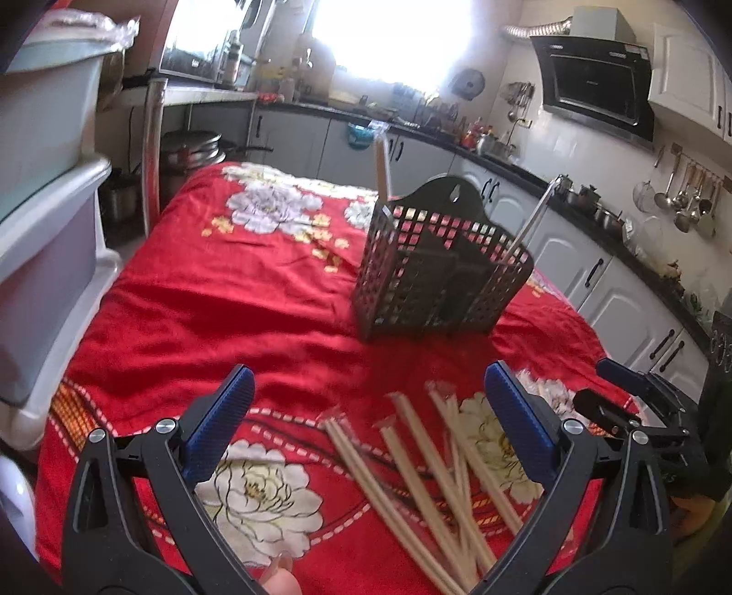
How far apart are pixel 215,192 and pixel 326,247 in real space, point to point? Tell me briefly.
=> Straight-line distance, pixel 215,192 to pixel 326,247: 23.8 cm.
Estimate how far pixel 453,186 lies from the dark perforated utensil caddy near 439,270 in the physical scene. Answer in a sentence.
=> The distance from the dark perforated utensil caddy near 439,270 to pixel 453,186 is 9.9 cm.
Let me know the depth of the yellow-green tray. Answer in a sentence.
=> I can't see the yellow-green tray here.
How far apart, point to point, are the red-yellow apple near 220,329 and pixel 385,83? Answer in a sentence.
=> I can't tell, because I don't see any red-yellow apple.
The red cloth near 220,293 and pixel 549,128: which one is nearer to the camera? Answer in a sentence.
=> When the red cloth near 220,293 and pixel 549,128 are compared by distance to the camera, the closer is the red cloth near 220,293.
